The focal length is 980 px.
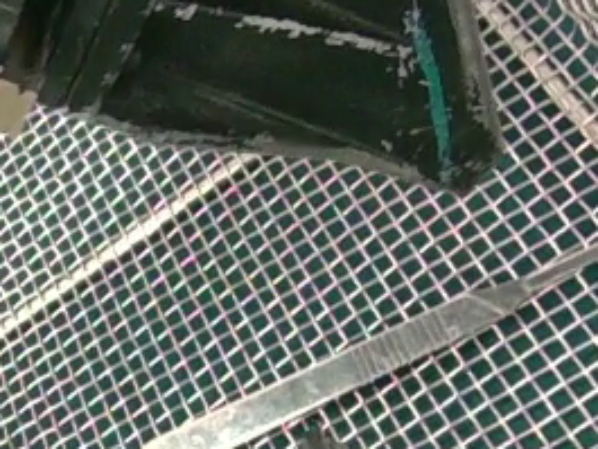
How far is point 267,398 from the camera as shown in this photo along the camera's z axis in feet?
0.790

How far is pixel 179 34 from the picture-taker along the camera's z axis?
0.147m

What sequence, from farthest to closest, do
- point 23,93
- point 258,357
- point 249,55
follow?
point 258,357 → point 249,55 → point 23,93

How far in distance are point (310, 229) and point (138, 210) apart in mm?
52

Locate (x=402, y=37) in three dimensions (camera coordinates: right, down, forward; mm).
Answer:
(15, -28, 158)

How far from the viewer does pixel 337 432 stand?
235 mm

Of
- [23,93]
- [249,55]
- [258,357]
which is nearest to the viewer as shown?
[23,93]

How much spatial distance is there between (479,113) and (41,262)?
0.153 metres

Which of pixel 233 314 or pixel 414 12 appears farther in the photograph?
pixel 233 314

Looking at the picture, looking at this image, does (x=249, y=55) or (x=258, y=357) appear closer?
(x=249, y=55)

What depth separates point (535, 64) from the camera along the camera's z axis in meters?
0.254

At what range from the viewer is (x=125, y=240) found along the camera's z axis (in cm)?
27.4

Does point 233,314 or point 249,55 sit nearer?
point 249,55

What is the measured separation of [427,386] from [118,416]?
0.083m

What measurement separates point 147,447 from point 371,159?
110 millimetres

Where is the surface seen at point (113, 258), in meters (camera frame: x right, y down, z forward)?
(-0.053, 0.009, 0.272)

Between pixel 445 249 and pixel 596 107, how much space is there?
0.047 m

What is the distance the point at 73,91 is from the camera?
0.447 ft

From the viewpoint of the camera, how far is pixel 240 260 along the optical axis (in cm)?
26.2

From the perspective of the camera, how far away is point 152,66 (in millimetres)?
148

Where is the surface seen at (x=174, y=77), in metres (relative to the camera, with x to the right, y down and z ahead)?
(-0.019, -0.022, 0.151)

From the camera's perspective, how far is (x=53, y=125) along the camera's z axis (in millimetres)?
301
